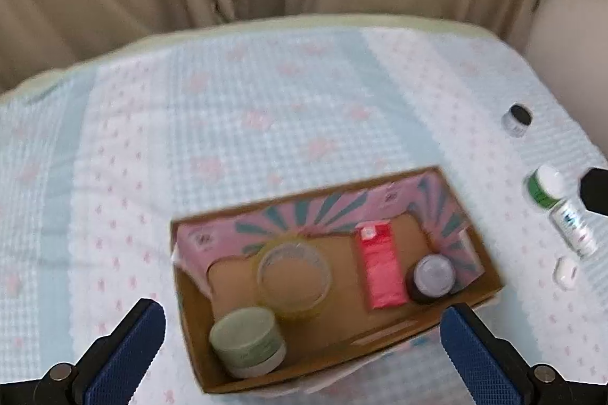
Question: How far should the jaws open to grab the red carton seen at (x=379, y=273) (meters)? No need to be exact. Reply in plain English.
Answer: The span of the red carton seen at (x=379, y=273) from edge to edge is 0.04m.

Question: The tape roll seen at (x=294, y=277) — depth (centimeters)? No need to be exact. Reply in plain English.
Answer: In camera coordinates, the tape roll seen at (x=294, y=277) has a depth of 39cm.

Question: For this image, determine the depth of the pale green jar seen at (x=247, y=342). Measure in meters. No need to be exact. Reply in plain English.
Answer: The distance from the camera to the pale green jar seen at (x=247, y=342) is 0.31m.

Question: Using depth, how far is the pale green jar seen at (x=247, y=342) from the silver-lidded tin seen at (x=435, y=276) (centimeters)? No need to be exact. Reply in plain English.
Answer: In the real scene, the pale green jar seen at (x=247, y=342) and the silver-lidded tin seen at (x=435, y=276) are separated by 23cm, point to point.

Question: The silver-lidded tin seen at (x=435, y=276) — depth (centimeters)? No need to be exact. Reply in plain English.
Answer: The silver-lidded tin seen at (x=435, y=276) is at a depth of 37cm.

